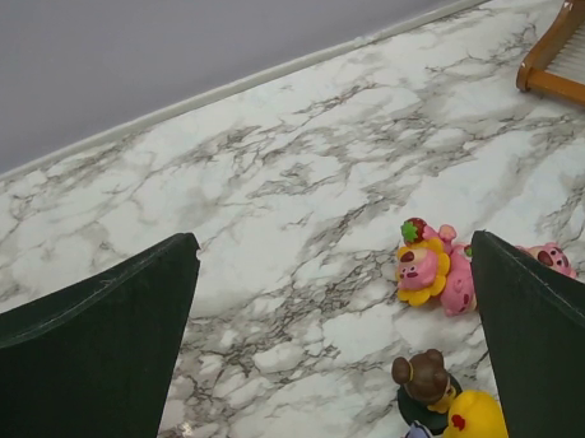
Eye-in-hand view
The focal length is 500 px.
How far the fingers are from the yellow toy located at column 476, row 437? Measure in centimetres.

20.7 cm

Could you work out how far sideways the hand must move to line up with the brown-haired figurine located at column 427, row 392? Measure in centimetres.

right 5.6 cm

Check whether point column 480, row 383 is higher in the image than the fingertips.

no

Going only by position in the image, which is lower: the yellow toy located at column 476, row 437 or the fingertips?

the yellow toy located at column 476, row 437

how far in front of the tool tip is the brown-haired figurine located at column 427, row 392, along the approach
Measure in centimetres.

1.9 cm

